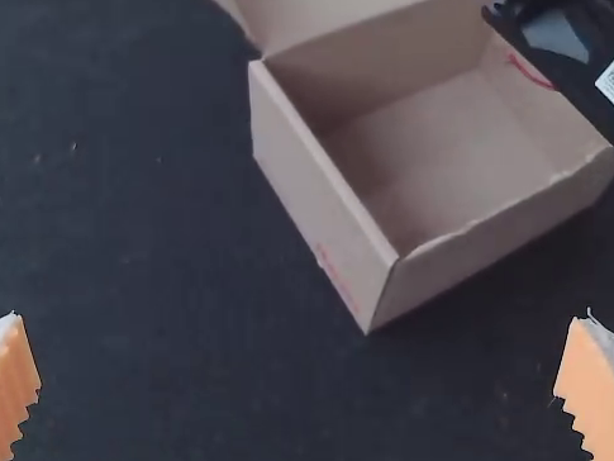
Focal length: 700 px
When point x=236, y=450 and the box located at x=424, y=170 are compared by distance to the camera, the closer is point x=236, y=450.
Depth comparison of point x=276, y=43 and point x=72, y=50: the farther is point x=72, y=50.
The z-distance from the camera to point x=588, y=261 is 39 cm.
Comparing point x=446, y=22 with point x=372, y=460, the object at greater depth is point x=446, y=22.
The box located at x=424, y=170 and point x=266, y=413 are 17 cm apart.
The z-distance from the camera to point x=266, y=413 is 35 cm.
